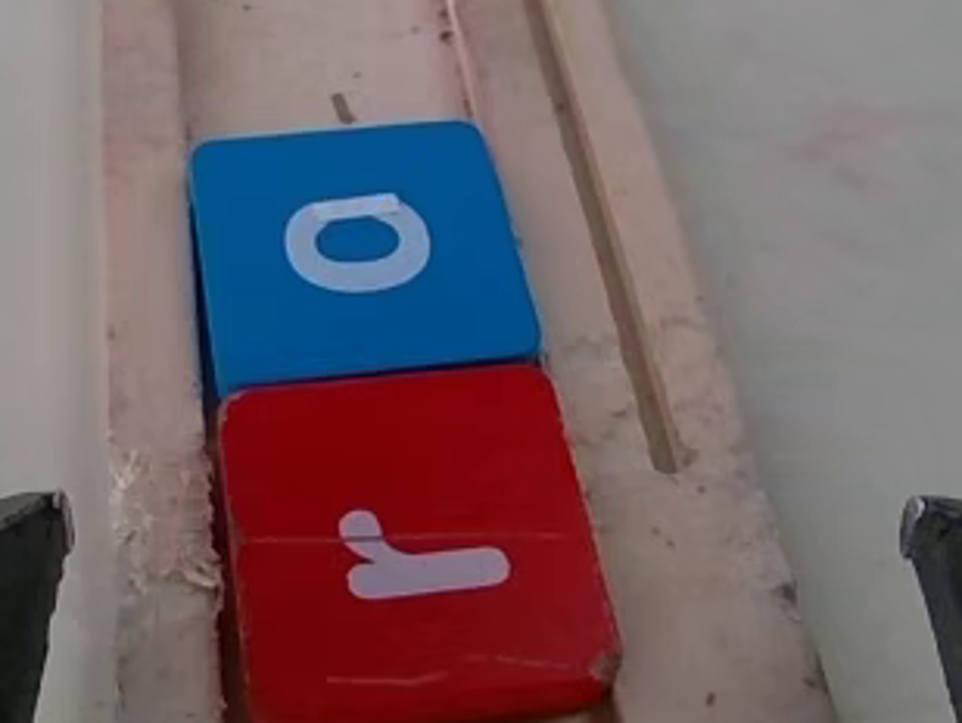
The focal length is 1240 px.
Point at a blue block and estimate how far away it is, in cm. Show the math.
Location: (353, 244)
Endpoints: (202, 271), (510, 231)
Size in pixels = sqrt((510 - 202)^2 + (271 - 231)^2) = 311 px
Real size: about 2.9 cm
Depth = focal length * real size / size in pixels = 1240 * 2.9 / 311 = 11.6 cm
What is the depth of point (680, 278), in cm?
12.4
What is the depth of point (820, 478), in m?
0.11
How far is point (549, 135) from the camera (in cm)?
13.3
